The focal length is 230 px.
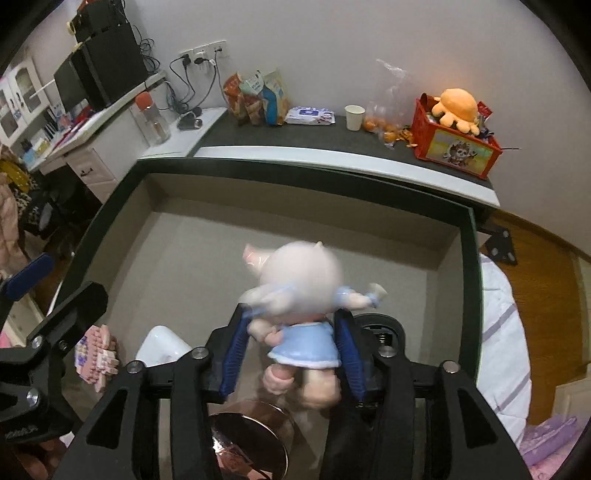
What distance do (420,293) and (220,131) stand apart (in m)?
0.976

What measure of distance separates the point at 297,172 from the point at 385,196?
2.33 inches

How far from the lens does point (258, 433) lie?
71mm

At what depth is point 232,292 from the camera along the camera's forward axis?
160 millimetres

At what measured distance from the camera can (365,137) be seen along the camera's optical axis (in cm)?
74.6

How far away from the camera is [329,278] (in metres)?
0.100

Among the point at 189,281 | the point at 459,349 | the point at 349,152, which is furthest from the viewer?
the point at 349,152

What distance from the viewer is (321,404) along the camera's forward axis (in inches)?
3.39

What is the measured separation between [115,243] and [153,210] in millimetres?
57

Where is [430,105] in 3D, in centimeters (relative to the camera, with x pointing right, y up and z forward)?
(50.4, 53.4, 57.8)

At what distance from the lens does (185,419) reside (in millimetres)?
45

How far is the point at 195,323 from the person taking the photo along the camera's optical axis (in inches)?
5.93

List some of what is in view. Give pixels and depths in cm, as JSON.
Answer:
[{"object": "blue dress", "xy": [306, 346], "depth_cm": 9.2}, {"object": "rose-gold jar lid", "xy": [248, 439], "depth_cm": 7.0}, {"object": "dark-rimmed tray", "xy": [469, 295], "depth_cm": 9.8}]

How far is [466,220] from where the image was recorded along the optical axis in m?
0.115

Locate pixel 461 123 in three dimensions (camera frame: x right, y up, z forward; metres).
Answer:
(0.565, 0.431, 0.499)

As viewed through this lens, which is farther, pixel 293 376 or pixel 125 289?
pixel 125 289

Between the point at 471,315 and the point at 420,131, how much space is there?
825 mm
